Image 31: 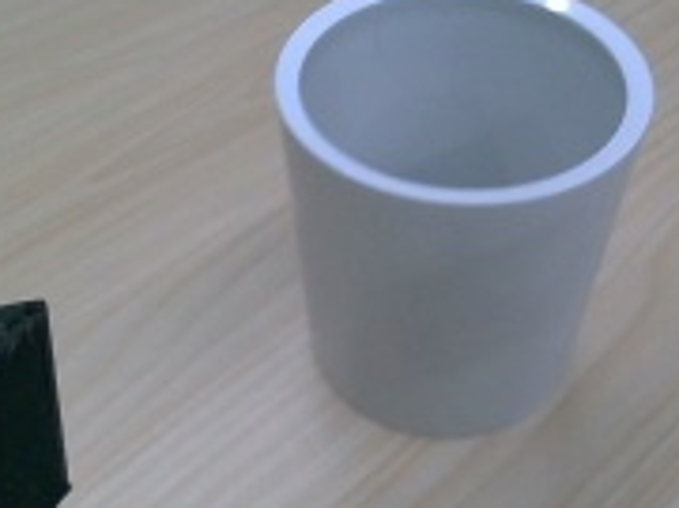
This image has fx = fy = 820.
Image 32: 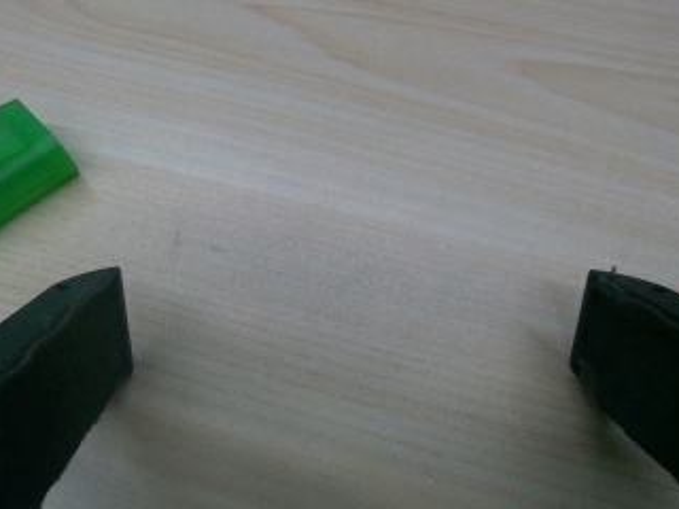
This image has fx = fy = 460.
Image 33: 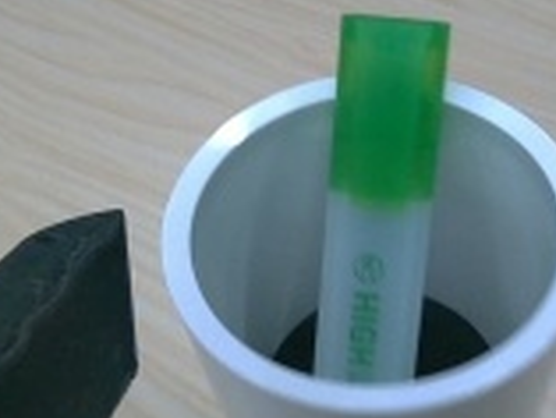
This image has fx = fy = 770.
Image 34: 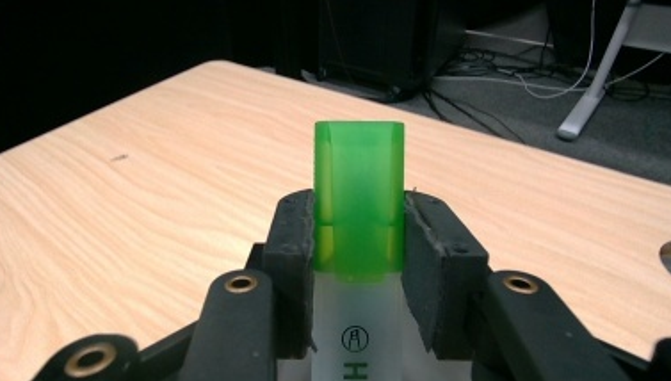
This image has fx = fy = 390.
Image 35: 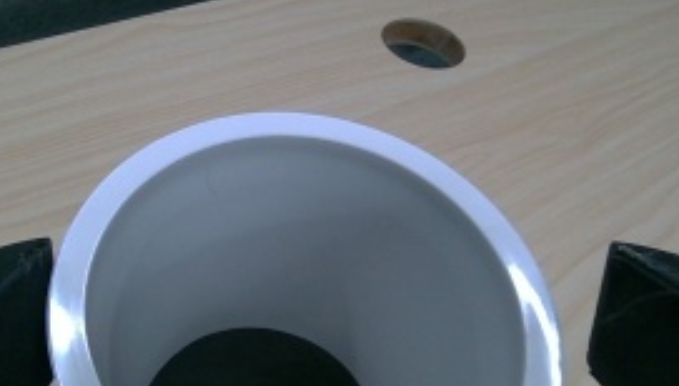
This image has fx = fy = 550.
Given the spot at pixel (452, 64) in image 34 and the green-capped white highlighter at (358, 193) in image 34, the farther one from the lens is the spot at pixel (452, 64) in image 34.
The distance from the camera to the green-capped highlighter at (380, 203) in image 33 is 172 millimeters.
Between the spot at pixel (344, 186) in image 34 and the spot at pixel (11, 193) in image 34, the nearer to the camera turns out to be the spot at pixel (344, 186) in image 34.
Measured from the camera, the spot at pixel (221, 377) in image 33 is 146 millimeters away.
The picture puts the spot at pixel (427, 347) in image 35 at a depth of 111 millimeters.
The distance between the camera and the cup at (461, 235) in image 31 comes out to 169 millimeters.
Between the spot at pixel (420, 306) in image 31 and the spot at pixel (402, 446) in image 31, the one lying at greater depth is the spot at pixel (402, 446) in image 31.
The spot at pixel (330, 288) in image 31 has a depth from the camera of 207 millimeters.
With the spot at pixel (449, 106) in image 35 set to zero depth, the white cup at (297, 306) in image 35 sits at -161 millimeters.
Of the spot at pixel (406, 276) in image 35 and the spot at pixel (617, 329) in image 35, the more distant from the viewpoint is the spot at pixel (406, 276) in image 35.
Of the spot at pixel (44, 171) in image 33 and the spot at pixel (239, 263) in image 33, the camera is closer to the spot at pixel (239, 263) in image 33.
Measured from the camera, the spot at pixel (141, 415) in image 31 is 243 millimeters away.
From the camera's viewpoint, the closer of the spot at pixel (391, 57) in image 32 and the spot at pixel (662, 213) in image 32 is the spot at pixel (662, 213) in image 32.
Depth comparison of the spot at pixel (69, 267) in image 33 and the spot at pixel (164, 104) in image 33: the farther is the spot at pixel (164, 104) in image 33.
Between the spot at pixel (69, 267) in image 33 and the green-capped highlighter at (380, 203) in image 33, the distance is 100 millimeters.
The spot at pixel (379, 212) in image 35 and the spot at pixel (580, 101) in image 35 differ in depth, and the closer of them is the spot at pixel (379, 212) in image 35.
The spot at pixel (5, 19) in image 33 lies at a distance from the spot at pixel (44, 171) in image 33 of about 113 millimeters.
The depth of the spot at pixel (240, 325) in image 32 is 101 millimeters.
